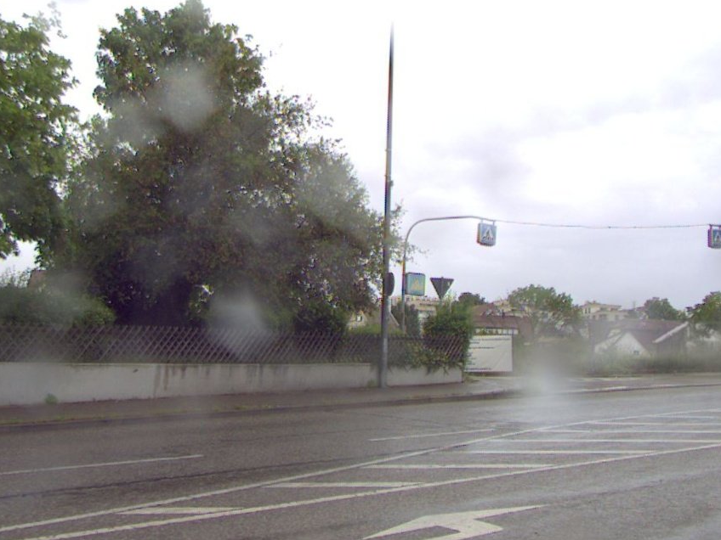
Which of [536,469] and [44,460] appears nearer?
[44,460]

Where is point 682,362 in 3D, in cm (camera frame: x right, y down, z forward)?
(1484, 425, 4218)

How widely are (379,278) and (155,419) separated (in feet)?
31.7

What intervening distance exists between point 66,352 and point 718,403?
13896 mm

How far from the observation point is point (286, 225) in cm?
1999

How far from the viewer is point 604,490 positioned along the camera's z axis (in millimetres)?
8442

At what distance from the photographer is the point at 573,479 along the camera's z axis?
8925 mm

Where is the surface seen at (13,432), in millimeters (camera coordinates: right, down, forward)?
(-4976, 2239, 11346)

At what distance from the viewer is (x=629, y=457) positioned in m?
10.8

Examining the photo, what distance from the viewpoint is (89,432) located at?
11433 mm

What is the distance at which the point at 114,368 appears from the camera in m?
16.3

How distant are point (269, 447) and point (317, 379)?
9.76m

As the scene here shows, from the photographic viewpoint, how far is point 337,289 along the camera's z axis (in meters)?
20.8

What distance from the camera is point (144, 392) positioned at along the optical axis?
16480 mm

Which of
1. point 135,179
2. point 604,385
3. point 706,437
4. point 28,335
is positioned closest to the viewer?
point 706,437

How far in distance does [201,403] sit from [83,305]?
463 centimetres

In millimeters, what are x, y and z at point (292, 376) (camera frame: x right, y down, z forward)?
(-1642, 2440, 19916)

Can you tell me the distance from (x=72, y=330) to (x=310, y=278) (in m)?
6.56

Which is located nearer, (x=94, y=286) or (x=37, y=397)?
(x=37, y=397)

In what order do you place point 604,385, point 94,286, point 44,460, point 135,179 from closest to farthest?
point 44,460
point 135,179
point 94,286
point 604,385

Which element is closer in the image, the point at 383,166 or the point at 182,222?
the point at 182,222

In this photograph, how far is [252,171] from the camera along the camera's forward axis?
65.6 feet

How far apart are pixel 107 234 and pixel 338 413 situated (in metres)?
7.57
